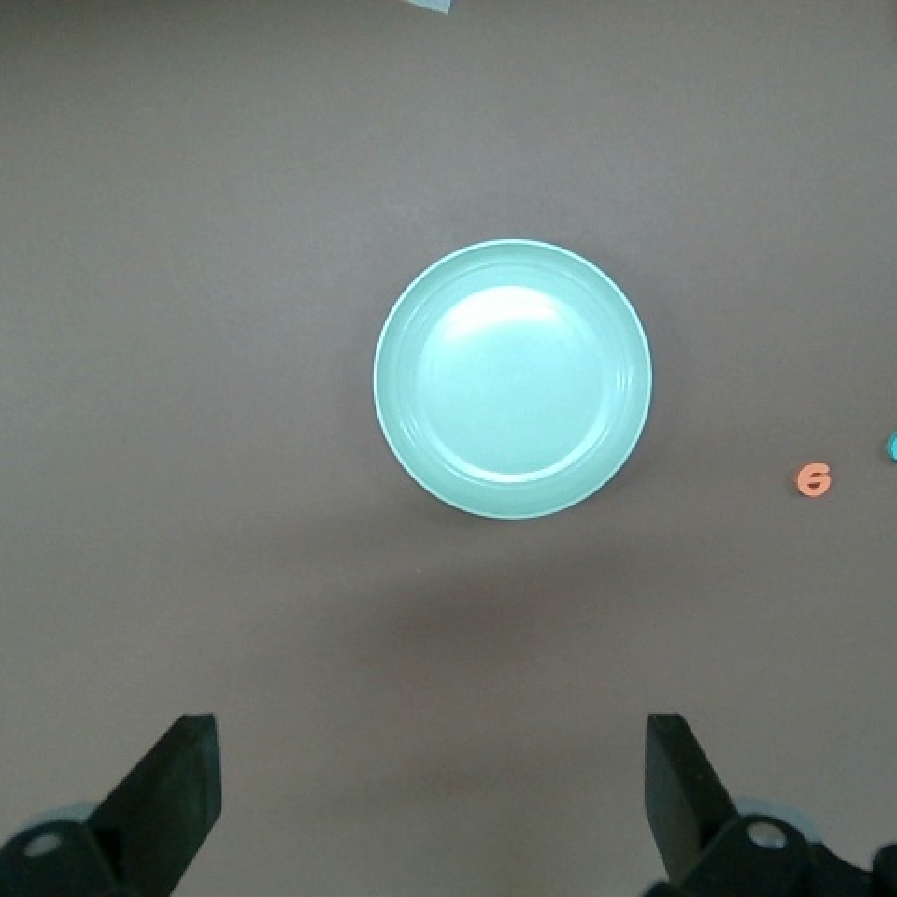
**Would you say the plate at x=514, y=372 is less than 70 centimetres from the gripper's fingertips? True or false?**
true

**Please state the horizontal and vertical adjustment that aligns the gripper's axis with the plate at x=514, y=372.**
right by 3.5 centimetres / up by 9.1 centimetres

